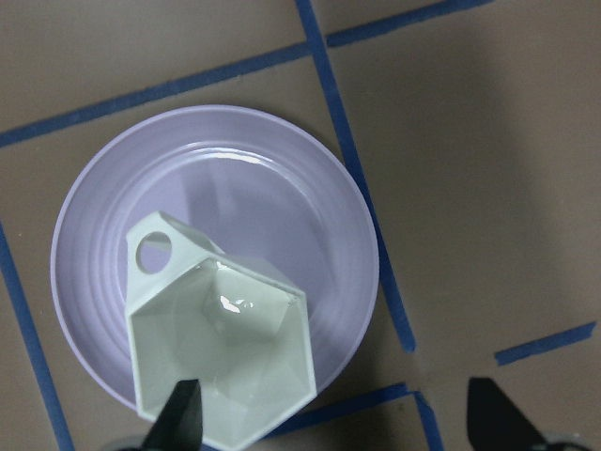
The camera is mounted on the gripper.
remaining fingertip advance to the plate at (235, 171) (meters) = 0.13
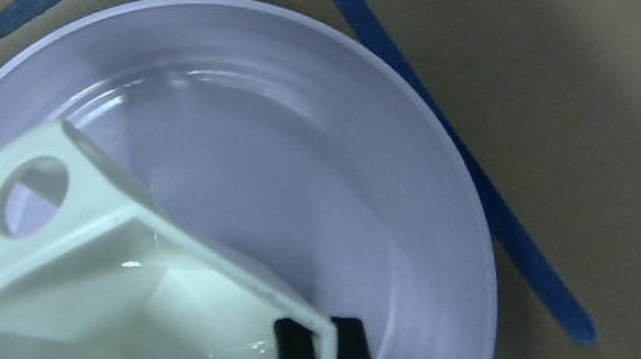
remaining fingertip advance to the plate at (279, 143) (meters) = 0.10
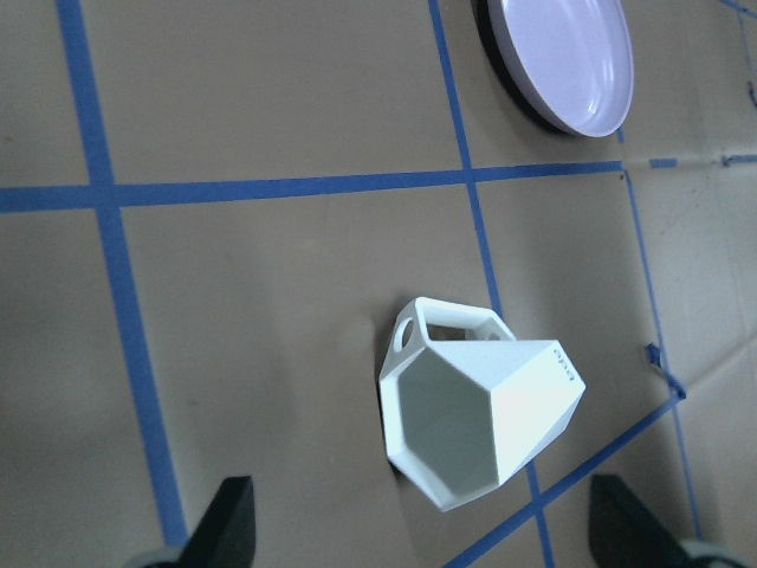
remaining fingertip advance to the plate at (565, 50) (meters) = 0.35
